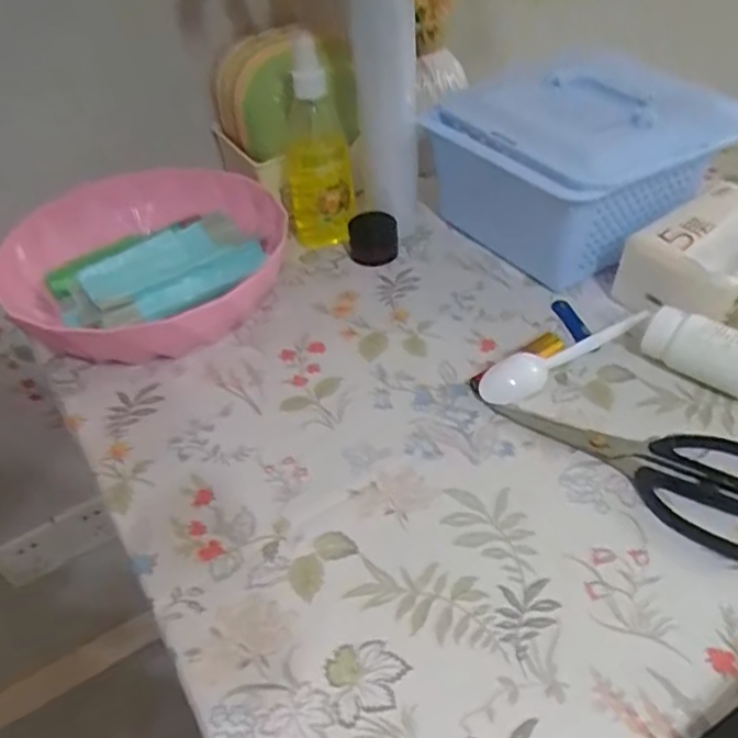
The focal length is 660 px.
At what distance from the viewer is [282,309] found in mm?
556

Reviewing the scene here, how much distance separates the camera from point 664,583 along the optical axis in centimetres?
36.7

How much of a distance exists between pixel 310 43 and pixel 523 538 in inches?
15.78

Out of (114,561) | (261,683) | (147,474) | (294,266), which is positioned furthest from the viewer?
(114,561)

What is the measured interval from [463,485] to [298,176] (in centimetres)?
32.4

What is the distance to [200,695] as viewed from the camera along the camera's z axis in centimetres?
33.8

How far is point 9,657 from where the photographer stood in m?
0.945

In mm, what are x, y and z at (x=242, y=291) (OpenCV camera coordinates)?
(-93, -57, 489)

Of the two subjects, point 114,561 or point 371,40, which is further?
point 114,561

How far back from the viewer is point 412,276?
58.9cm

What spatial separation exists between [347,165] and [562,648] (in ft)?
1.391

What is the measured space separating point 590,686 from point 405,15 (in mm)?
475

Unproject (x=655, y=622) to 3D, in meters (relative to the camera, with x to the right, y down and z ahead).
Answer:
(0.151, 0.134, 0.351)

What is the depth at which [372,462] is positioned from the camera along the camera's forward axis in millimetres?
439

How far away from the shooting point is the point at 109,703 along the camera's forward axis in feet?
3.405

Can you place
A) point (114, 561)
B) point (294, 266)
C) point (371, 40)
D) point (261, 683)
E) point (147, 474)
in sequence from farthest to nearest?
point (114, 561) > point (294, 266) > point (371, 40) > point (147, 474) > point (261, 683)

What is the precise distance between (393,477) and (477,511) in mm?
58

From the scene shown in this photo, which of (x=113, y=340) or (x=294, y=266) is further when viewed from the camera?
(x=294, y=266)

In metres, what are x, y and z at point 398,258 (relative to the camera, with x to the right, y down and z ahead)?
(0.026, -0.100, 0.604)

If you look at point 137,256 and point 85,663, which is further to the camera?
point 85,663

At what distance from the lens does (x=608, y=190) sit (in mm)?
475

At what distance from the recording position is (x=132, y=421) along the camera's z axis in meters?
0.486

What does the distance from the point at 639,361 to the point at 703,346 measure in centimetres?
5.0
